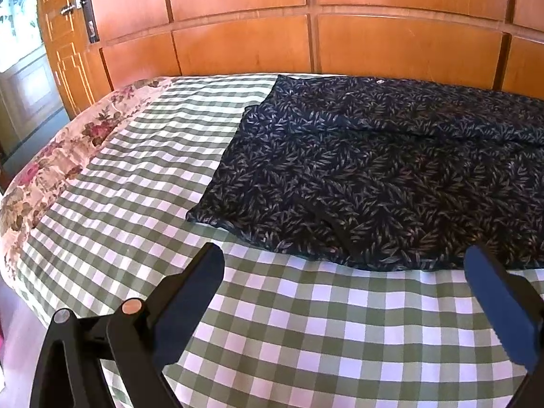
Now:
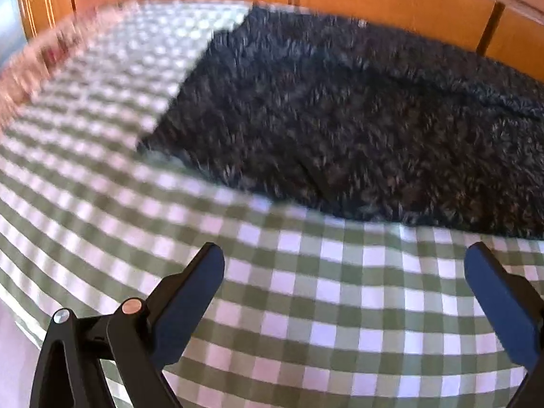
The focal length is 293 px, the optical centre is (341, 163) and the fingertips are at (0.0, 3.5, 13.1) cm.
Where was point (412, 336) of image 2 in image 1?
[429, 367]
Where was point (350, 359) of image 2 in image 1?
[373, 388]
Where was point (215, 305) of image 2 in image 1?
[258, 345]
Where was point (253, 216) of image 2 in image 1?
[291, 273]
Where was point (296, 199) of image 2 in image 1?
[326, 257]
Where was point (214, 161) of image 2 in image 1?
[255, 229]
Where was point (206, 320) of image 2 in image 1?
[251, 358]
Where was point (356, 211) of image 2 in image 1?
[378, 263]
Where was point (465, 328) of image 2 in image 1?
[482, 357]
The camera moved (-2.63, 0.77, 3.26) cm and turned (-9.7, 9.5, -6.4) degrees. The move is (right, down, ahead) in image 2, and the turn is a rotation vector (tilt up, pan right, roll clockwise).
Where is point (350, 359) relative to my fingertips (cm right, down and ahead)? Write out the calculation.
Match in image 1: (373, 388)
Lens distortion: noticeable, but triangulation still works here
With the camera's turn undone = (373, 388) rotated by (9.7, -9.5, 6.4) degrees = (303, 317)
Shift in x = 303 − 350 = -47 px
Pixels from centre = 303 − 341 = -38 px
Depth = (focal length × move right − pixels from centre × move ahead) / shift = (293 × (-2.63) − (-38) × 3.26) / (-47) = (-770.59 − (-123.88)) / (-47) = -646.71 / (-47) = 13.8 cm
Right of the camera ≈ 0.5 cm
Down from the camera ≈ 11.1 cm
From the fingertips = (right, down, depth) − fingertips = (0.5, 11.1, 13.8) − (0.0, 3.5, 13.1) = (0.5, 7.6, 0.7) cm
Between the fingers? no
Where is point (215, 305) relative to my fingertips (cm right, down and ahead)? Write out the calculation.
Match in image 1: (258, 345)
Lens distortion: too large to triangulate
Estimated depth ≈ 15.3 cm
Right of the camera ≈ -7.8 cm
Down from the camera ≈ 8.8 cm
From the fingertips = (right, down, depth) − fingertips = (-7.8, 8.8, 15.3) − (0.0, 3.5, 13.1) = (-7.8, 5.3, 2.2) cm
Between the fingers? no
